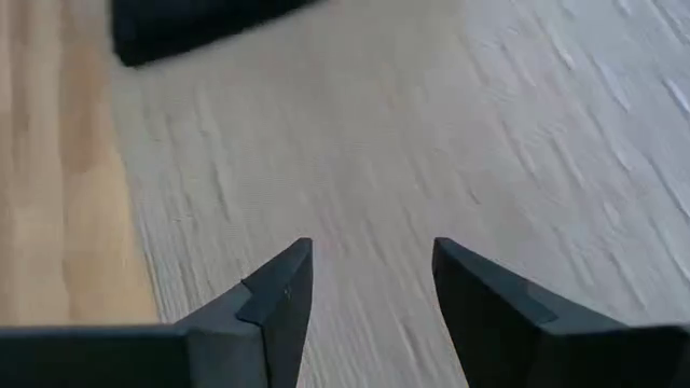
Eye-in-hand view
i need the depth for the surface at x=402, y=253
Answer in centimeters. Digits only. 17.4
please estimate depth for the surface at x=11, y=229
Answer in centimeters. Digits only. 24.4
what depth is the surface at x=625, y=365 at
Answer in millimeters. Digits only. 43
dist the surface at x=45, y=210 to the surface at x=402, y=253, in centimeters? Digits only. 24.6
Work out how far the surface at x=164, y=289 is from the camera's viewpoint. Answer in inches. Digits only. 8.1
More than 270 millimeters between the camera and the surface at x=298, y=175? no
